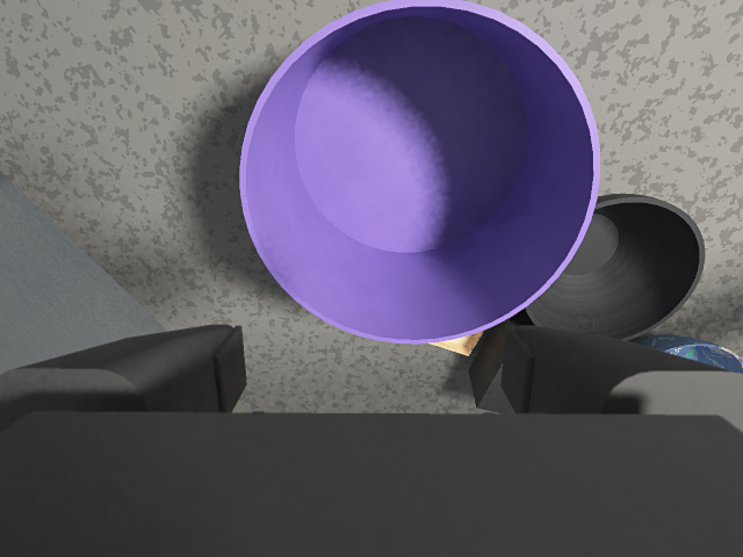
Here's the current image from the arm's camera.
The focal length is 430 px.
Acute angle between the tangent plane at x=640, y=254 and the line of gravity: 39°
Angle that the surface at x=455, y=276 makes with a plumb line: 2°
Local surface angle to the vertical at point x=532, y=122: 4°
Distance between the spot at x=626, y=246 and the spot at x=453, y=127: 7 inches
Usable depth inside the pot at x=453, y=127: 5 inches
